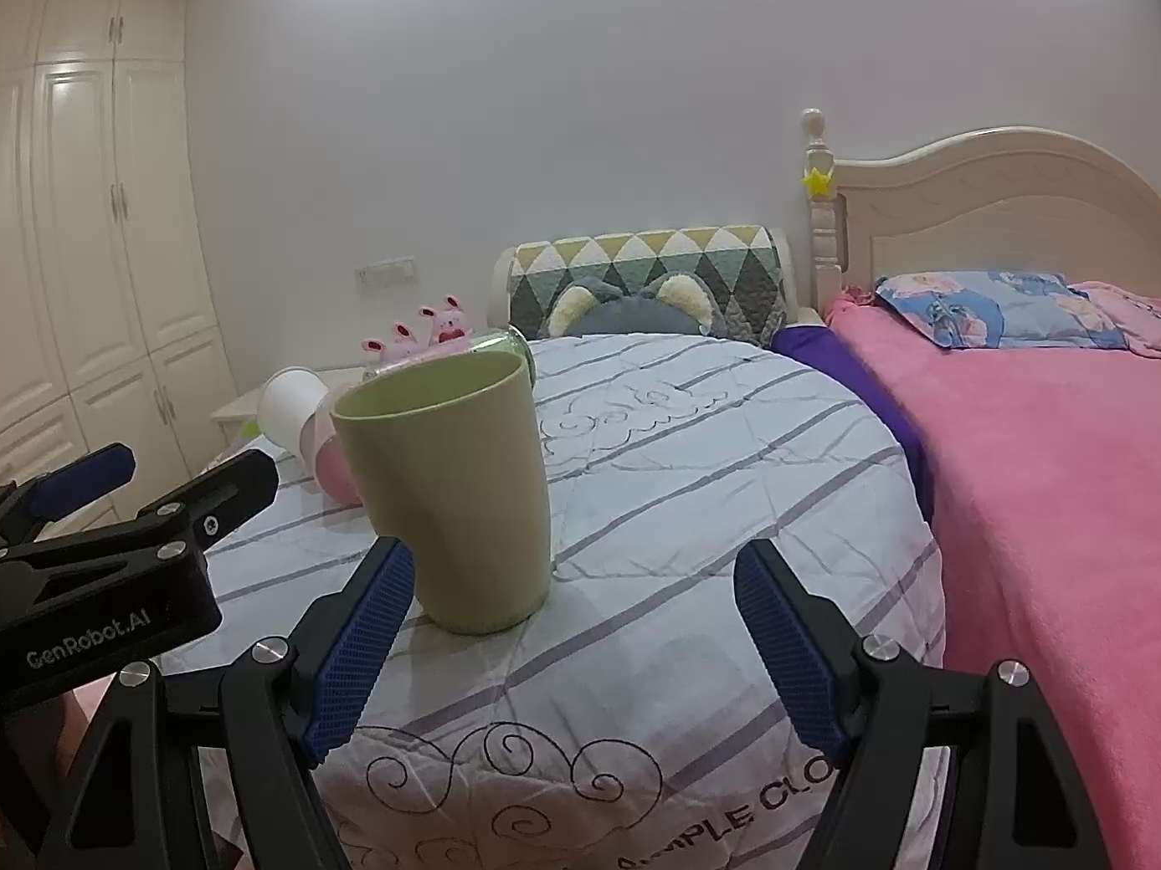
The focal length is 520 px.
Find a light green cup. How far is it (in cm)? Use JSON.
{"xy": [444, 452], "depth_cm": 16.4}
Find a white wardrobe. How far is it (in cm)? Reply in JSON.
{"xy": [131, 332], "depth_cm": 137.7}
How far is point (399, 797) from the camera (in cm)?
13.6
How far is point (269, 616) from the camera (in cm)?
21.0
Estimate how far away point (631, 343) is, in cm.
56.1
